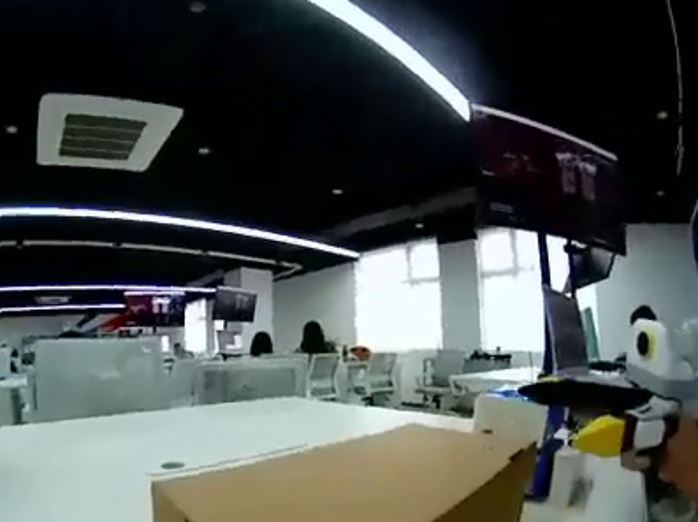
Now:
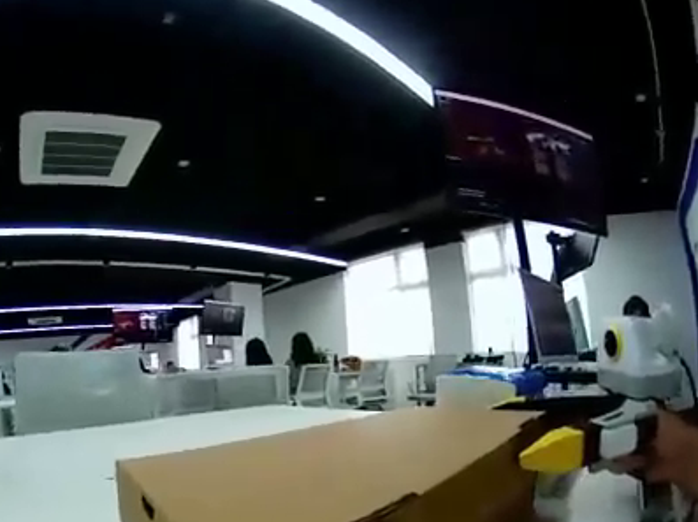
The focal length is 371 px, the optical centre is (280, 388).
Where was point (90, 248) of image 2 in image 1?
[103, 230]
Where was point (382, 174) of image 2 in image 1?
[400, 170]
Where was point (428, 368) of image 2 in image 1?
[435, 362]
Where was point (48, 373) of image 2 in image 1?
[63, 359]
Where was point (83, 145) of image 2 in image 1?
[103, 128]
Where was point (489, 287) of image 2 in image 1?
[500, 285]
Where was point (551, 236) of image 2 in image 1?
[568, 246]
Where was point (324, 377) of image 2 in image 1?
[333, 366]
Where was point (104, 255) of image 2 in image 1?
[117, 238]
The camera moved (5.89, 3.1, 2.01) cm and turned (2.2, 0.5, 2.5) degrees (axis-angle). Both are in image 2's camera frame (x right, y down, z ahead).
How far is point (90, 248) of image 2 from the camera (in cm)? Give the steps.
Same point in image 1: (103, 230)
Lens distortion: too large to triangulate
Depth by eye: about 423.7 cm
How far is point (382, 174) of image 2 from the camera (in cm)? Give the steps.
Same point in image 1: (400, 170)
Lens distortion: too large to triangulate
Depth by eye: about 321.5 cm
